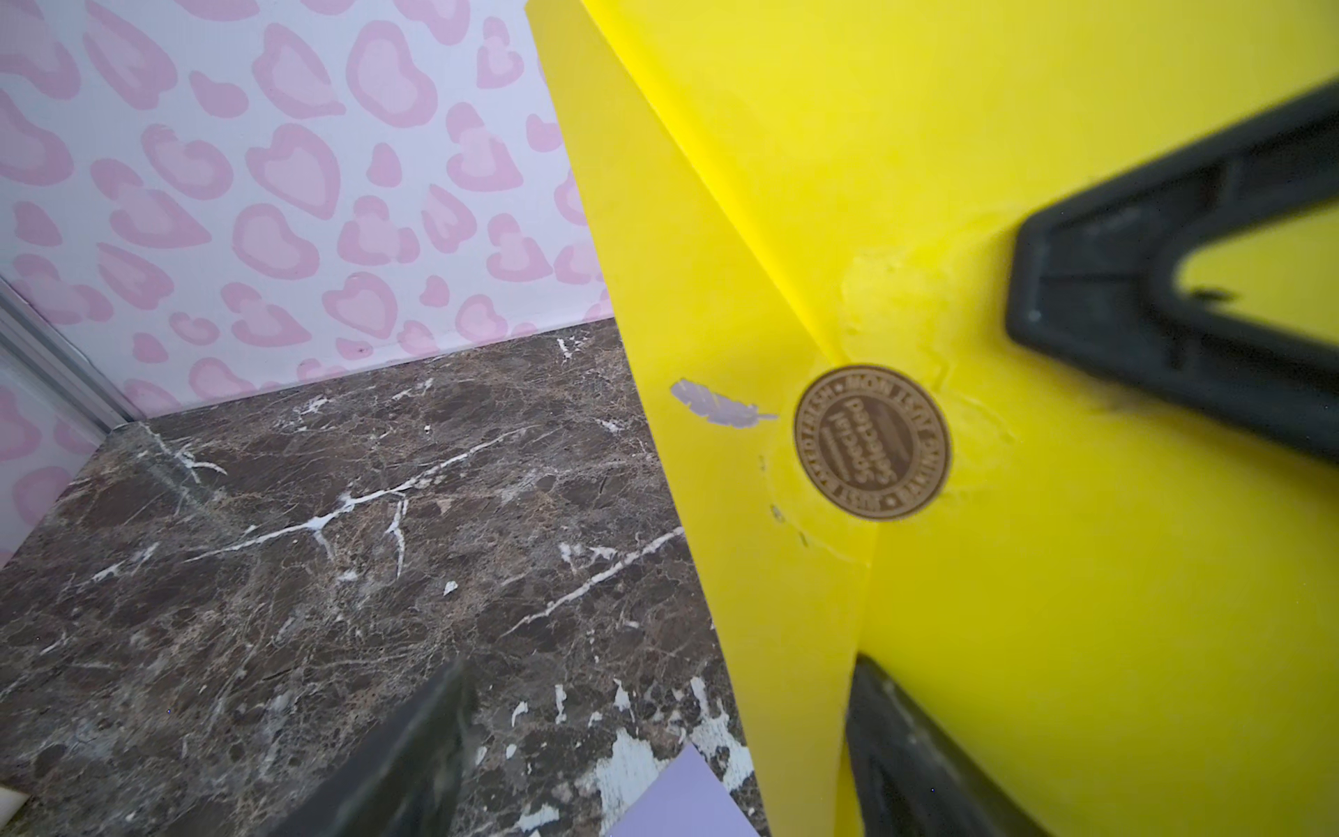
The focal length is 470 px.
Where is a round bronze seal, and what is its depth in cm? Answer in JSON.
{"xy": [895, 434], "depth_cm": 6.5}
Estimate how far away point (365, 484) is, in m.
0.41
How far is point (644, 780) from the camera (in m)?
0.26
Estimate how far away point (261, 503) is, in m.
0.40
